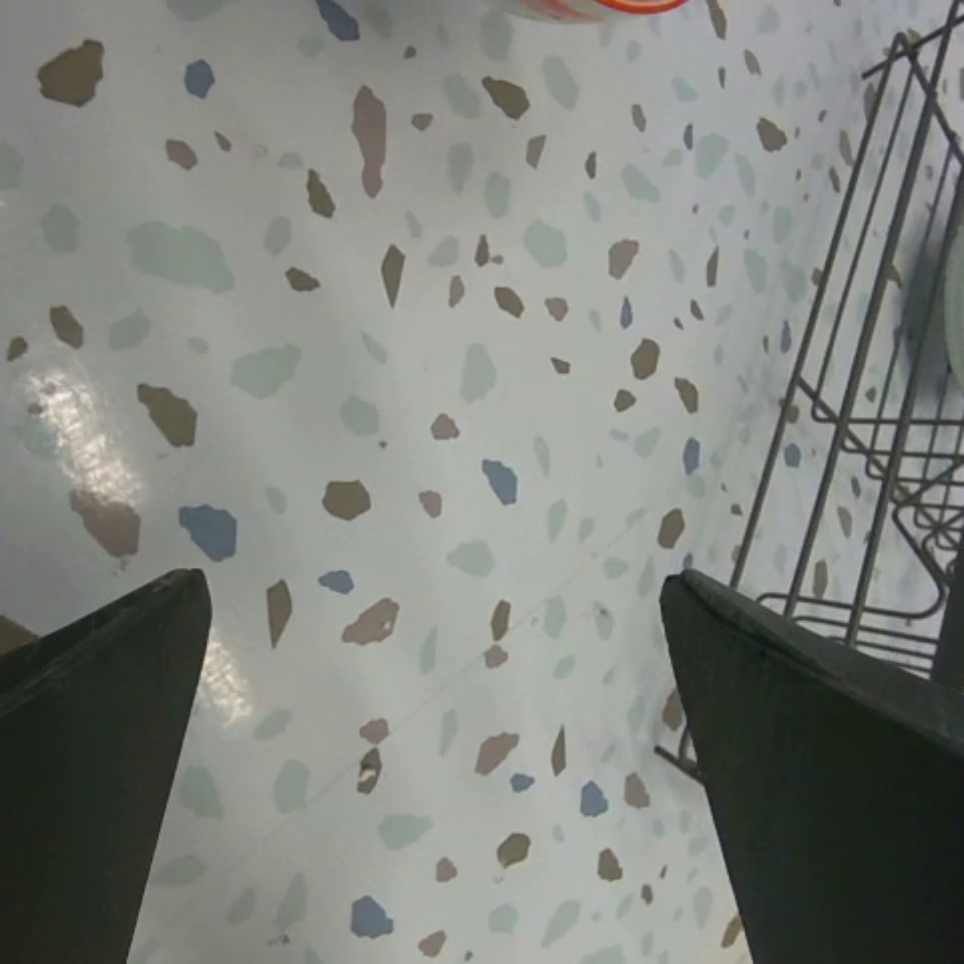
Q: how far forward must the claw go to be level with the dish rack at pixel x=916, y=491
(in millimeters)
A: 204 mm from the fingertips.
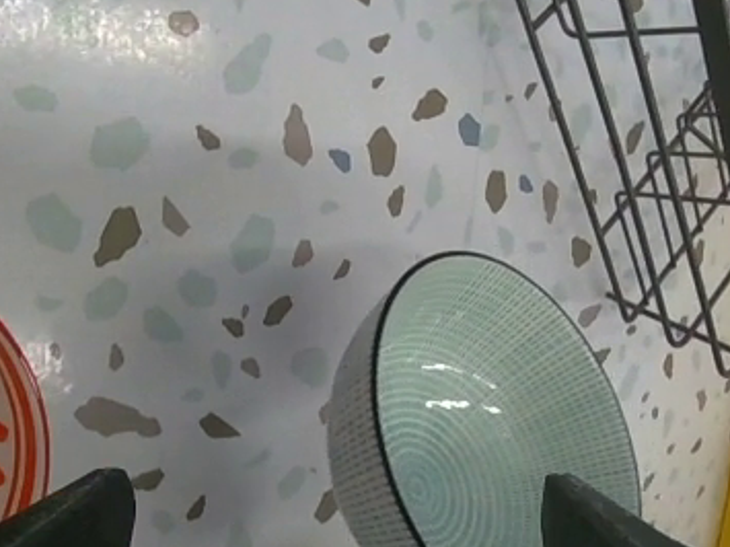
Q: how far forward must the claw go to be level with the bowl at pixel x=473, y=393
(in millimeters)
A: 84 mm from the fingertips.
